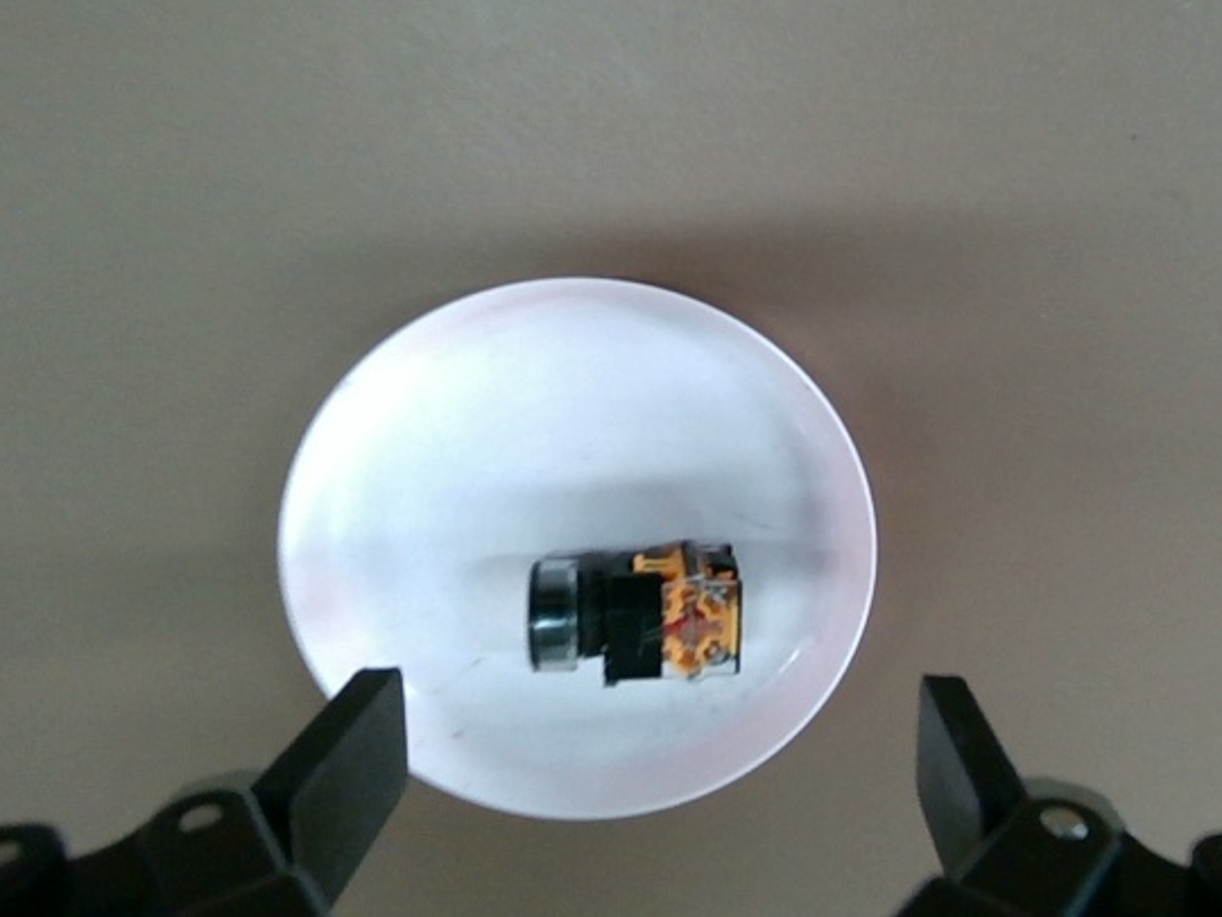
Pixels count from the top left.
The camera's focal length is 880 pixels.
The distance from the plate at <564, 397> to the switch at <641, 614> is 2.8 inches.
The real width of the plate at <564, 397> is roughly 7.3 inches.
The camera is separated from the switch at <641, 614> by 10.5 inches.
